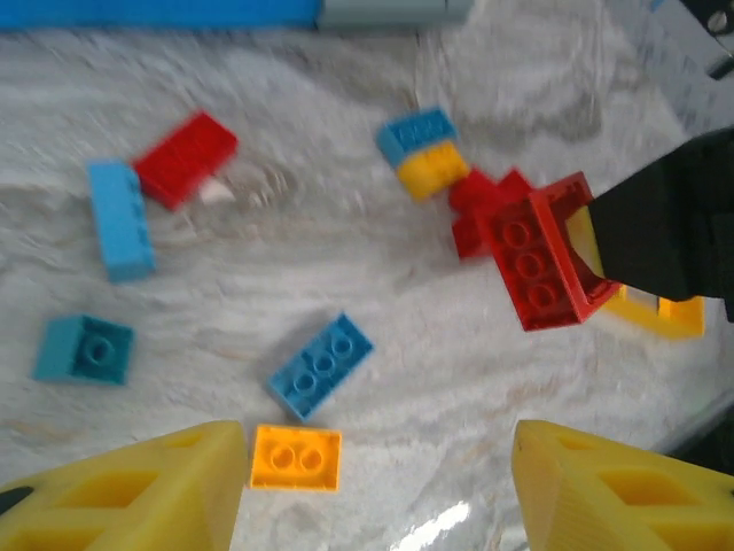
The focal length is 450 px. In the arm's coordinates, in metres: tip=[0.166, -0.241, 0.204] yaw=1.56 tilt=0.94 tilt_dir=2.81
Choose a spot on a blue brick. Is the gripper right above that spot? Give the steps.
Blue brick: at (314, 373)
Where the gripper would land: (254, 466)
Offset right in the image ~ 0.029 m
Offset up in the image ~ 0.051 m
Image right, in the arm's axes = (cos(yaw), sin(yaw)) = (cos(1.56), sin(1.56)) = (0.011, 1.000)
Image up, in the arm's axes = (-sin(yaw), cos(yaw)) = (-1.000, 0.011)
Move = offset right * image right + offset up * image up = 0.029 * (0.011, 1.000) + 0.051 * (-1.000, 0.011) = (-0.051, 0.030) m
Goal = tip + move = (0.166, -0.241) + (-0.051, 0.030) = (0.115, -0.211) m
Length of the move = sqrt((-0.051)**2 + 0.030**2) = 0.059 m
Lined up (within 0.02 m)? 0.059 >= 0.02, so no
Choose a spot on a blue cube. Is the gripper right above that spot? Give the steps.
Blue cube: at (424, 129)
Where the gripper would land: (254, 466)
Offset right in the image ~ 0.107 m
Offset up in the image ~ 0.254 m
Image right, in the arm's axes = (cos(yaw), sin(yaw)) = (cos(1.56), sin(1.56)) = (0.011, 1.000)
Image up, in the arm's axes = (-sin(yaw), cos(yaw)) = (-1.000, 0.011)
Move = offset right * image right + offset up * image up = 0.107 * (0.011, 1.000) + 0.254 * (-1.000, 0.011) = (-0.253, 0.110) m
Goal = tip + move = (0.166, -0.241) + (-0.253, 0.110) = (-0.087, -0.131) m
Length of the move = sqrt((-0.253)**2 + 0.110**2) = 0.276 m
Lined up (within 0.02 m)? 0.276 >= 0.02, so no
